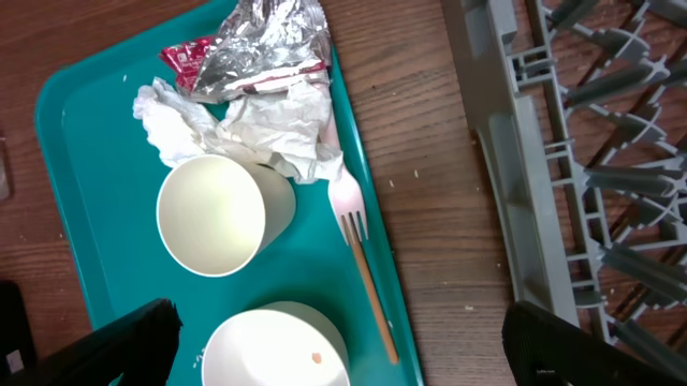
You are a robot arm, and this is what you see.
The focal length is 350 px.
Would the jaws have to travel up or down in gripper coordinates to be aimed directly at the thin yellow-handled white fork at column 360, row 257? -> You'd move down.
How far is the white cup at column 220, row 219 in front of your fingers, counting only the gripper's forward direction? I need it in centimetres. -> About 16.2 centimetres.
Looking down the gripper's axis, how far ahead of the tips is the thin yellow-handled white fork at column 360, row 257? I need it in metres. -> Close to 0.158 metres.
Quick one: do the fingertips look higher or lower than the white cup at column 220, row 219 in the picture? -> The fingertips are lower in the picture.
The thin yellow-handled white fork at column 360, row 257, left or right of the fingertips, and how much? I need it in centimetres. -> 1.4 centimetres to the right.
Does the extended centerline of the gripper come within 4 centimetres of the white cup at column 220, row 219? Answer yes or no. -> No.
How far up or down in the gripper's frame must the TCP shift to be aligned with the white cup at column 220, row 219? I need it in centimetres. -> The gripper should go 5.9 centimetres down.
